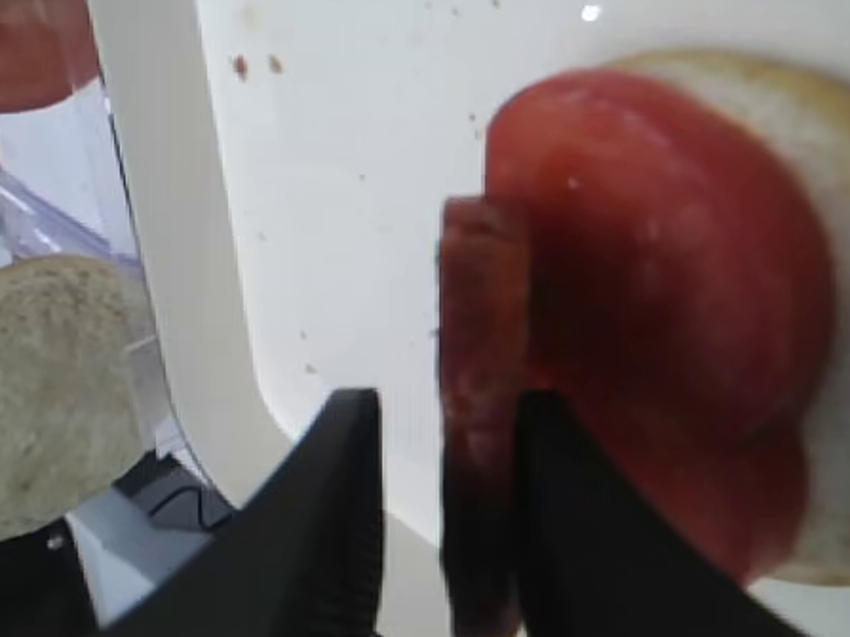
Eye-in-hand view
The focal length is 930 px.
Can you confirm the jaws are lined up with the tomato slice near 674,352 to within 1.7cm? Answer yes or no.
no
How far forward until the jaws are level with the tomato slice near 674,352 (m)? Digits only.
0.008
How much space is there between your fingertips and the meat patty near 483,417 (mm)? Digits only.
22
